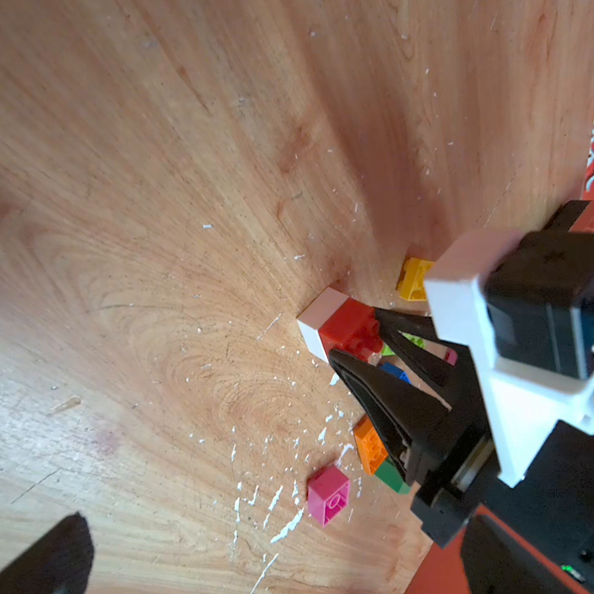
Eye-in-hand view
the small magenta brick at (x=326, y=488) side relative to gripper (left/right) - right
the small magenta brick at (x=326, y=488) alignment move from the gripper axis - 0.044 metres to the right and 0.174 metres down
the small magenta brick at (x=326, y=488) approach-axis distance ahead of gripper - 0.161 metres
